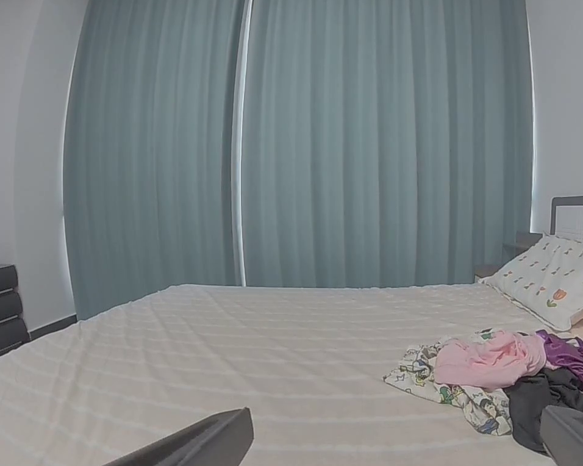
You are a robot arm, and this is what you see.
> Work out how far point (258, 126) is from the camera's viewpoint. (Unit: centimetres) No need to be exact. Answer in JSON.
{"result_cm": 195}
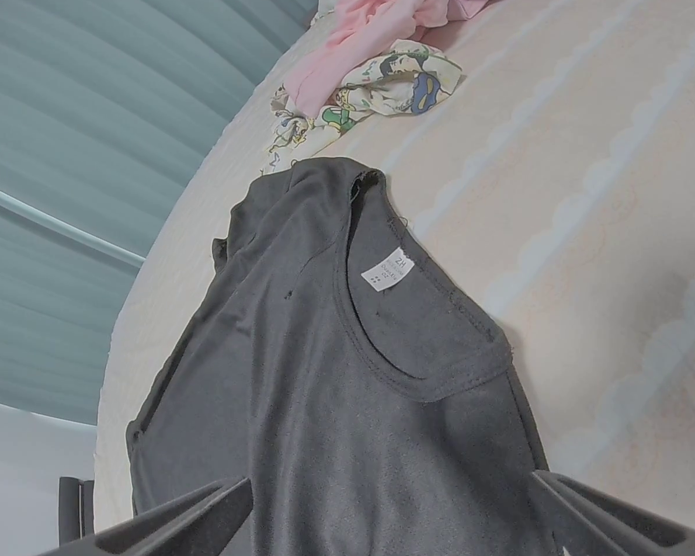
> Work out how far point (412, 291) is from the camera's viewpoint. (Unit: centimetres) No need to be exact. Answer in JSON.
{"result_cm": 18}
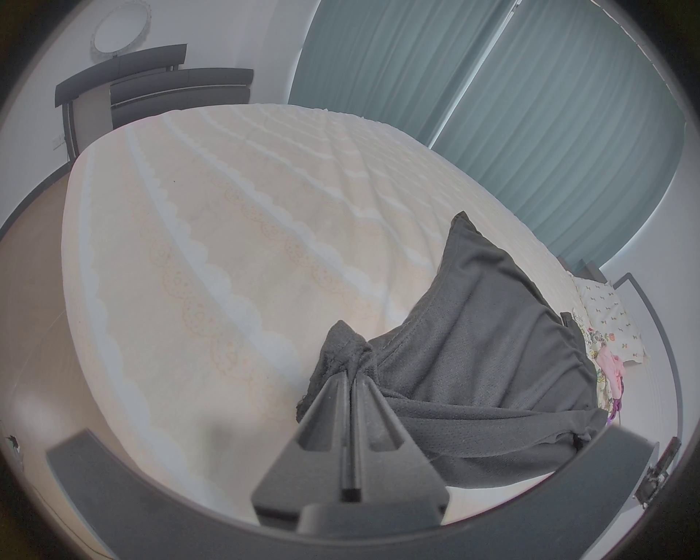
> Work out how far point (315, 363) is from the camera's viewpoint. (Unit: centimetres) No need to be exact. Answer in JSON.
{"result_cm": 10}
